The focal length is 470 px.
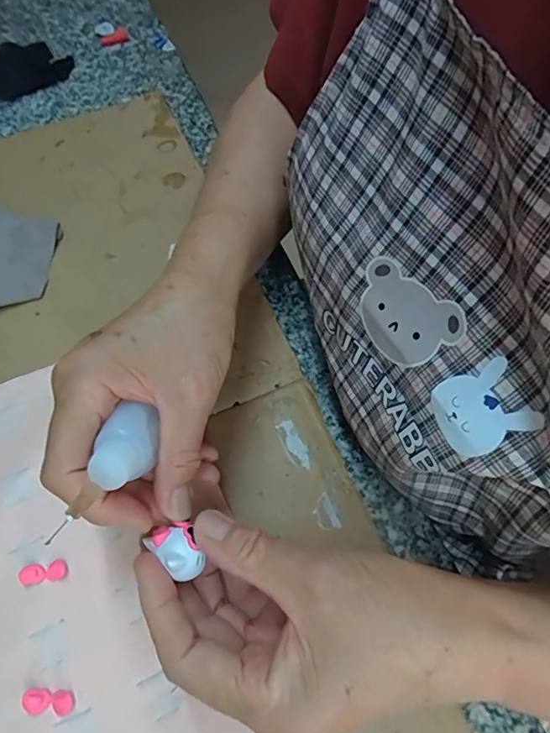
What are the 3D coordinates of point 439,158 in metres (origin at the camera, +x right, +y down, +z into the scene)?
(0.063, -0.081, 0.186)

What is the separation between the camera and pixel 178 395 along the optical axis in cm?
20.1

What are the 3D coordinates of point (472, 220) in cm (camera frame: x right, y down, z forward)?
(7.5, -5.6, 18.3)

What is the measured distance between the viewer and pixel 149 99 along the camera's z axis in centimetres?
44.6

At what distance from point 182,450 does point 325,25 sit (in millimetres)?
241

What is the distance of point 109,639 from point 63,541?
0.057 meters

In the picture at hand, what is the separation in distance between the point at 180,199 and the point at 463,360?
277 millimetres

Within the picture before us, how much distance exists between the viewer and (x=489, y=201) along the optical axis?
0.175 metres

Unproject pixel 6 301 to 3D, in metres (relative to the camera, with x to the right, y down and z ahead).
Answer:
(-0.191, -0.046, 0.327)

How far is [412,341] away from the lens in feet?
0.683

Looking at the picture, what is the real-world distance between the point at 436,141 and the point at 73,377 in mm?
169

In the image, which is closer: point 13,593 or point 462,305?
point 462,305

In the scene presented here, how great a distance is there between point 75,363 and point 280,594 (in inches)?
4.69

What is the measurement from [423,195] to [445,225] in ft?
0.051

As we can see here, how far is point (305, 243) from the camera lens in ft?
0.824

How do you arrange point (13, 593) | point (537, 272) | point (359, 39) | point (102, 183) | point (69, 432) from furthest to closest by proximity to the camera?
point (102, 183) > point (13, 593) > point (359, 39) > point (69, 432) > point (537, 272)

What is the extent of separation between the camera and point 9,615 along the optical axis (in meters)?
0.237

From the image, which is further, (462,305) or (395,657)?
(462,305)

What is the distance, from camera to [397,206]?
202mm

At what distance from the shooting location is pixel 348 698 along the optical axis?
15.8cm

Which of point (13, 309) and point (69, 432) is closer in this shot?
point (69, 432)

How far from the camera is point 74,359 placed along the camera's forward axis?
187 mm

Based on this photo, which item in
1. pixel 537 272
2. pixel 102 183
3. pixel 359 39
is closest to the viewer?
pixel 537 272
